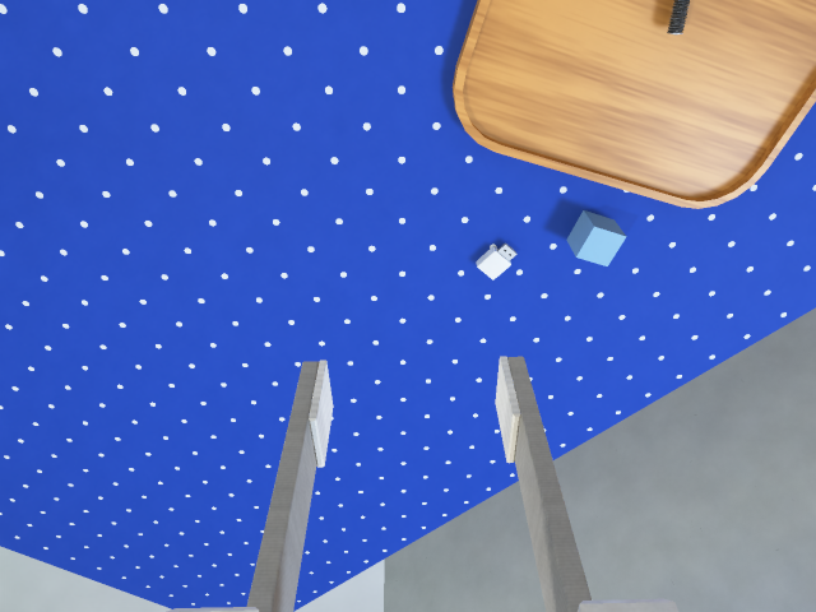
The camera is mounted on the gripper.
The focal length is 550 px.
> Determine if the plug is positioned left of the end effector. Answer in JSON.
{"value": false}
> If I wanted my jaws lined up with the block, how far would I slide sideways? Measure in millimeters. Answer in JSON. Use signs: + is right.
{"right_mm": 144}
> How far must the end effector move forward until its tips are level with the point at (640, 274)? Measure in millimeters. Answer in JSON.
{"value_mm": 297}
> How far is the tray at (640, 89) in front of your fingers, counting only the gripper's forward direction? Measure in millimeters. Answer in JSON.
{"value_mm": 291}
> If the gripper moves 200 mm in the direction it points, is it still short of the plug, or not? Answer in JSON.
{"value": true}
